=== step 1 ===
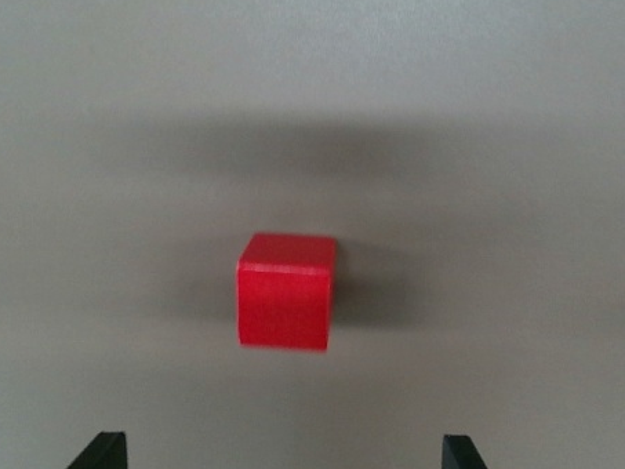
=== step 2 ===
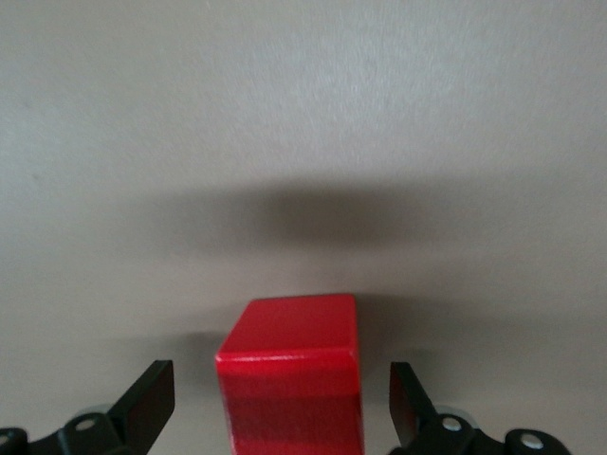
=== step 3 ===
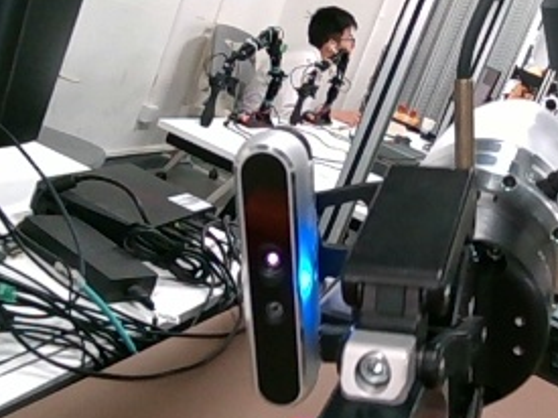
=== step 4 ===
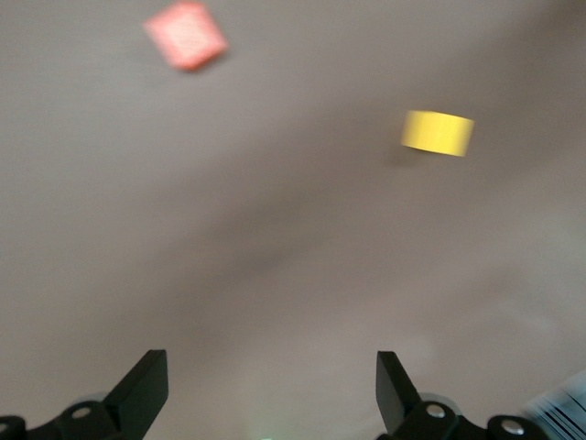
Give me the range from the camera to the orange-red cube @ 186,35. 36.5 centimetres
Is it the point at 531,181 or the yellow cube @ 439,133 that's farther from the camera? the point at 531,181
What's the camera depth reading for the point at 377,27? 44.6 centimetres
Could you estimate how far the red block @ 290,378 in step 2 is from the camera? 11.8 centimetres
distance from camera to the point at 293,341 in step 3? 27.5 centimetres
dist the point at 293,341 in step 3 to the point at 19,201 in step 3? 108.6 centimetres
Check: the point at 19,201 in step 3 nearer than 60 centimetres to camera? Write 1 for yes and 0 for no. 0
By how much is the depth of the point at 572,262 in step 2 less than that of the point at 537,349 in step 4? 53.8 centimetres
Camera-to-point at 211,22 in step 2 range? 14.4 centimetres
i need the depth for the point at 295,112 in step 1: 28.8 centimetres
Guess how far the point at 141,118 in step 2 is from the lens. 15.5 centimetres
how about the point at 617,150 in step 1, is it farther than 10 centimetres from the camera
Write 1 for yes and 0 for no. 1
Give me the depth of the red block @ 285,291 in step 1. 26.8 centimetres
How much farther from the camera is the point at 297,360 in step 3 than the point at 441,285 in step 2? 12.1 centimetres
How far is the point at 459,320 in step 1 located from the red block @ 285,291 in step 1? 11.5 centimetres
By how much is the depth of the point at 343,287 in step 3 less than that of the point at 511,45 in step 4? 25.6 centimetres
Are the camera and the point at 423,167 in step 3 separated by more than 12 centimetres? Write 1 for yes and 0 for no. 1
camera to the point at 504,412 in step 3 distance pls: 113.0 centimetres
